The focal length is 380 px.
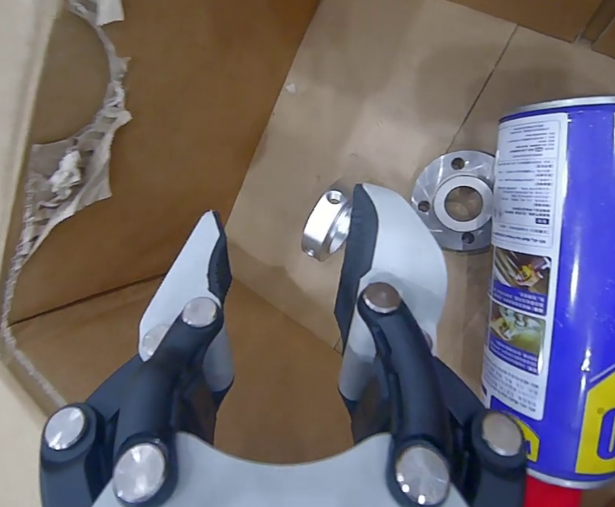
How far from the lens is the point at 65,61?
12.3 cm

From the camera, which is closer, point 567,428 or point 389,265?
point 389,265

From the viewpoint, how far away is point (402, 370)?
0.078m

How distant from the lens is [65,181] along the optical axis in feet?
0.498

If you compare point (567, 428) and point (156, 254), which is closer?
point (567, 428)

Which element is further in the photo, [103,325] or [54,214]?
[103,325]

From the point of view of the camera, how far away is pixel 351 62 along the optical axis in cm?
21.9

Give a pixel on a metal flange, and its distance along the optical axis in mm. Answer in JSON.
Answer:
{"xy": [325, 235], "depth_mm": 221}

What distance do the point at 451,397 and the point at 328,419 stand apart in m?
0.161

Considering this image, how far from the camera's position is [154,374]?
0.078 metres

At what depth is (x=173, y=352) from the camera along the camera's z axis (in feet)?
0.272

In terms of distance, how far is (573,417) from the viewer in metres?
0.158

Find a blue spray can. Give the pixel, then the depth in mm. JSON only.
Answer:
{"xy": [580, 285], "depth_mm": 146}

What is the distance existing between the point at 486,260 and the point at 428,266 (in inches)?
5.71

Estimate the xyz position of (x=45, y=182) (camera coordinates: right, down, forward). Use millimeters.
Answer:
(-104, -27, 145)

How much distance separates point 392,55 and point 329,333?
0.609ft

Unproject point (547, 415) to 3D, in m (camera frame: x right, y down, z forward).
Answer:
(0.097, 0.066, 0.163)

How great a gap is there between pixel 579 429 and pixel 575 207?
0.285 feet

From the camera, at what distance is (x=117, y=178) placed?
0.573ft
